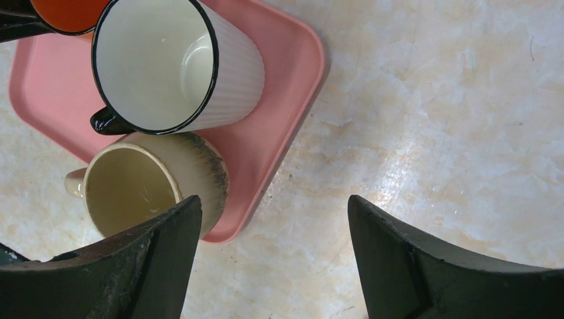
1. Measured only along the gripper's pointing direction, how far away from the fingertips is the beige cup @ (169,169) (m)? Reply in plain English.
Measured along the approach axis, the fingertips are short of the beige cup @ (169,169) by 0.038 meters.
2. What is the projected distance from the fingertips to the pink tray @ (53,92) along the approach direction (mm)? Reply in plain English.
The forward offset of the pink tray @ (53,92) from the gripper's fingertips along the approach axis is 183 millimeters.
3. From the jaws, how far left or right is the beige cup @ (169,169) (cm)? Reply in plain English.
Compared with the fingertips, the beige cup @ (169,169) sits off to the side by 7.1 centimeters left.
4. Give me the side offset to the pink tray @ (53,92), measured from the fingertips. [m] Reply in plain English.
Taken left-right from the claw, the pink tray @ (53,92) is located 0.250 meters left.
